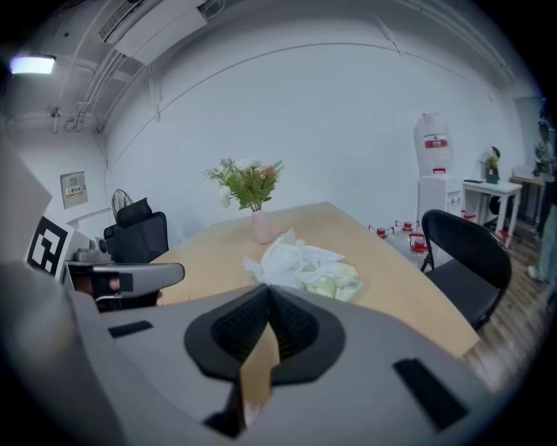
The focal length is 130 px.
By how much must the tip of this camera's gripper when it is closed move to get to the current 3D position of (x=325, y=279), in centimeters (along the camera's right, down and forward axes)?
(7.8, 2.5, 5.7)

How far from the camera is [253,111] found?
0.81m

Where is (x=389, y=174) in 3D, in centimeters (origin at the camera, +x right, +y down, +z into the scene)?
(88.5, -35.8, 77.4)

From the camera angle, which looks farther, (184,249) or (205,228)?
(205,228)

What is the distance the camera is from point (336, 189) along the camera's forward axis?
89.0 cm

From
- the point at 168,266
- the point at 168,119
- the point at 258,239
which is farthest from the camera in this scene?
the point at 168,119

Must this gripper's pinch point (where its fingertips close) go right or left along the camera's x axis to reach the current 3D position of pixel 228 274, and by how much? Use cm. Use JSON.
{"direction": "left", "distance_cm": 11.3}

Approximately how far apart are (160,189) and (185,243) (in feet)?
3.16

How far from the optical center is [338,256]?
9.29 inches

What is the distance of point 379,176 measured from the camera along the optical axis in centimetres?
79.8

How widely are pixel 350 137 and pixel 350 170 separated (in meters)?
0.24

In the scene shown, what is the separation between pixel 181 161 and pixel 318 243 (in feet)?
4.42

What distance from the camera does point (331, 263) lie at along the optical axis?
19.1 cm

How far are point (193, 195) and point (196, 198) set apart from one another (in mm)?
39

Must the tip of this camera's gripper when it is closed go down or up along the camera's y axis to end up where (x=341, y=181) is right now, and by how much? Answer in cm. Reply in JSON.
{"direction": "up", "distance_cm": 34.4}

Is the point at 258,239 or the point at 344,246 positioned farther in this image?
the point at 258,239

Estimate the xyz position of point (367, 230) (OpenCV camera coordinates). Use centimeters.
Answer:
(30.9, 2.9, 37.4)

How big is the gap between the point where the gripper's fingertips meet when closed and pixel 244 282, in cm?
21.0

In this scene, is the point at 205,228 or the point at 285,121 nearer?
the point at 285,121

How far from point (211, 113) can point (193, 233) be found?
114.9 cm

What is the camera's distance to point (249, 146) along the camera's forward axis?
90.4cm

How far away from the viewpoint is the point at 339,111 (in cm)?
71.7

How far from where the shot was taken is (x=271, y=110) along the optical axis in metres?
0.80

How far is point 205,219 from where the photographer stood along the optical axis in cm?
116.3

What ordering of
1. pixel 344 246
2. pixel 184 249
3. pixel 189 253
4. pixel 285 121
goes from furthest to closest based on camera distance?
pixel 285 121
pixel 184 249
pixel 189 253
pixel 344 246

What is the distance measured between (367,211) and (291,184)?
2.059 ft

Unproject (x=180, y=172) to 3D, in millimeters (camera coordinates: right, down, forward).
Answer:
(-884, -475, 1060)
